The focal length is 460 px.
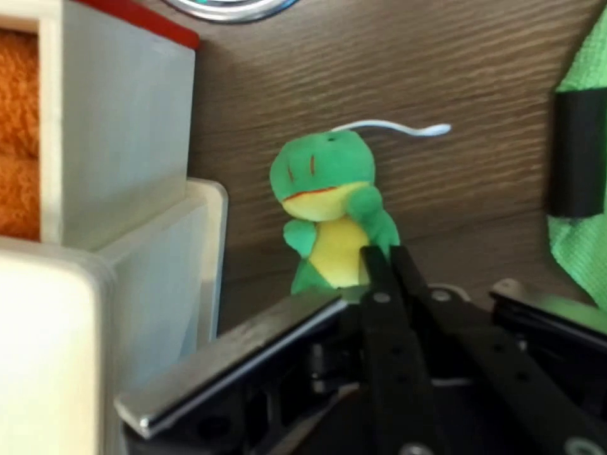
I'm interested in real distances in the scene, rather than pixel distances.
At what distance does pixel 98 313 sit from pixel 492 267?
0.164 metres

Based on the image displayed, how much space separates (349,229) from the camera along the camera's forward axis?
0.172m

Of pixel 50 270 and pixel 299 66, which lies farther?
pixel 299 66

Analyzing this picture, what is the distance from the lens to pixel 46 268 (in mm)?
108

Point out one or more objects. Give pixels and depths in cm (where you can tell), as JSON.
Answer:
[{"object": "green doll", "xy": [331, 208], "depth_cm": 17.1}, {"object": "white cord", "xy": [388, 127]}]

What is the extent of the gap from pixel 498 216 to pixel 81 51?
6.57 inches

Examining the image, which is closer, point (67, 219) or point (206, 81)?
point (67, 219)

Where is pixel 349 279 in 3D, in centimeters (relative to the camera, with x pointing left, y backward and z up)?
(-1.6, -16.6, -1.9)

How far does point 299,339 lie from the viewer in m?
0.108

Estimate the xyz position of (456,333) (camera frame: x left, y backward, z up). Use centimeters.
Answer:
(-3.5, -10.6, -2.4)

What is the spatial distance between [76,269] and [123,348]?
1.45 inches

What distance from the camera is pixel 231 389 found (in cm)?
9.2

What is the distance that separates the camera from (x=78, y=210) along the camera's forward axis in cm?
12.3

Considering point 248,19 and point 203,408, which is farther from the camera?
point 248,19

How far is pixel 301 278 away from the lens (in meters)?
0.173

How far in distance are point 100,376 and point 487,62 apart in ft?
0.566

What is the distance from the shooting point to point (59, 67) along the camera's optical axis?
108mm

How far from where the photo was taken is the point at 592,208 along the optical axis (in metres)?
0.185
